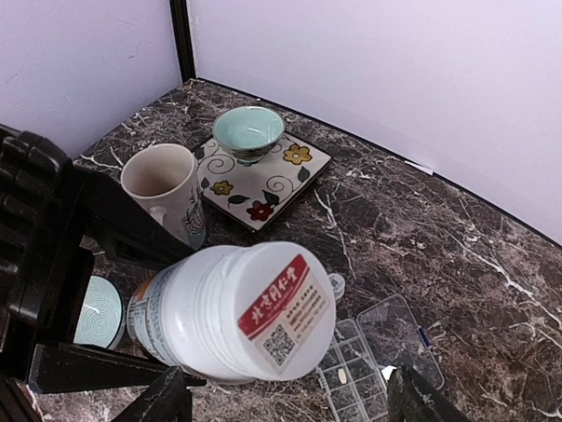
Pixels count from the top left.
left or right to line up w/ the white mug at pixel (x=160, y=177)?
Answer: left
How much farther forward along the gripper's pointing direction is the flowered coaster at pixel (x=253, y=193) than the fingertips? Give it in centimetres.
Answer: 40.9
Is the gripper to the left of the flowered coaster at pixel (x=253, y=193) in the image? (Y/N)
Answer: N
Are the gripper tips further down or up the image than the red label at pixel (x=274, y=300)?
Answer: down
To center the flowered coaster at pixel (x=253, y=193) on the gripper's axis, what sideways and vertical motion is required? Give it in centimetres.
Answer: left: 5.8, then down: 8.7
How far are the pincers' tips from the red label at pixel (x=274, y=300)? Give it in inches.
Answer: 1.3
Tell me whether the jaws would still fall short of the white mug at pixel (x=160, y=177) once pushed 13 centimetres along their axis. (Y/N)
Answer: Y
